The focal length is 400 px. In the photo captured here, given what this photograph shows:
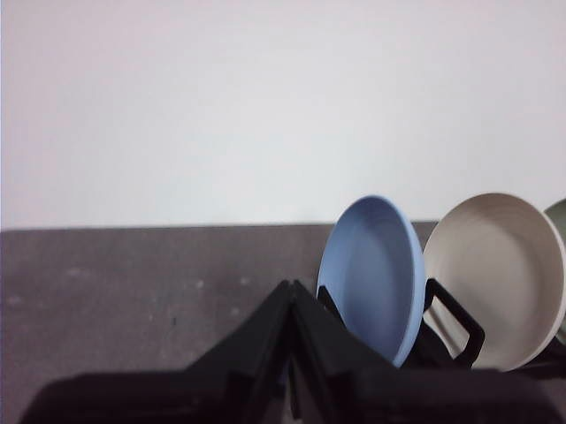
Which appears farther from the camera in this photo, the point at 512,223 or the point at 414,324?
the point at 512,223

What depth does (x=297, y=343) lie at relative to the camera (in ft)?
0.35

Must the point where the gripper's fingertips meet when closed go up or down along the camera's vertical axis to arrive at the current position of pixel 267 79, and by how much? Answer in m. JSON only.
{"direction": "up", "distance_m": 0.255}

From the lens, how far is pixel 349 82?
0.71 metres

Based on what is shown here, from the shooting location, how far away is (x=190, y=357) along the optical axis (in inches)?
18.08

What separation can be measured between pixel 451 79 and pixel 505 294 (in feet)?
1.46

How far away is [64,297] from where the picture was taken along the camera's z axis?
1.783ft

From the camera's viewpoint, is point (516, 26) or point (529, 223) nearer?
point (529, 223)

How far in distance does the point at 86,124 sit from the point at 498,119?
74.9 centimetres

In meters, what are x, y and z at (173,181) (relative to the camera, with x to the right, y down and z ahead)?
(-0.207, -0.056, 0.717)

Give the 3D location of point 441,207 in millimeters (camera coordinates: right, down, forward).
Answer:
(317, -11, 840)

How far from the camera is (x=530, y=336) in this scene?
0.40m

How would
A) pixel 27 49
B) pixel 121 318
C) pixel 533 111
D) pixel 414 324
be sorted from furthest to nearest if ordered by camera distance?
pixel 533 111 → pixel 27 49 → pixel 121 318 → pixel 414 324

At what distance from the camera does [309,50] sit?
67.8 cm

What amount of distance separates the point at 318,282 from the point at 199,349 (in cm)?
16.4

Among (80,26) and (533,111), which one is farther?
(533,111)

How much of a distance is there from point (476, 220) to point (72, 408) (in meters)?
0.51

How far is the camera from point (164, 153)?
2.284 feet

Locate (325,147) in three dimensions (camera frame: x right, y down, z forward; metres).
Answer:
(0.066, -0.121, 0.747)

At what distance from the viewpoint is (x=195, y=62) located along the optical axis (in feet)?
2.14

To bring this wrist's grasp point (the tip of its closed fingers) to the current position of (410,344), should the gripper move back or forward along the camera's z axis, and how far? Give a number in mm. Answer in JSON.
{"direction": "forward", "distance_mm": 193}

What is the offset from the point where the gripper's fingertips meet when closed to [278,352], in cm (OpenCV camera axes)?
(-0.4, 0.4, -2.6)

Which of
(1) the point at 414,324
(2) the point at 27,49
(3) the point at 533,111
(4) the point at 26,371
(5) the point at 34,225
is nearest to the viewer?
(1) the point at 414,324

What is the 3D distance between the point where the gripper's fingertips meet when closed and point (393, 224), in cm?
29.8

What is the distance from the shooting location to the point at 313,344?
0.09 meters

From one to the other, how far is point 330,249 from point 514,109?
53.6cm

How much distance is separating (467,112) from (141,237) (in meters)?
0.65
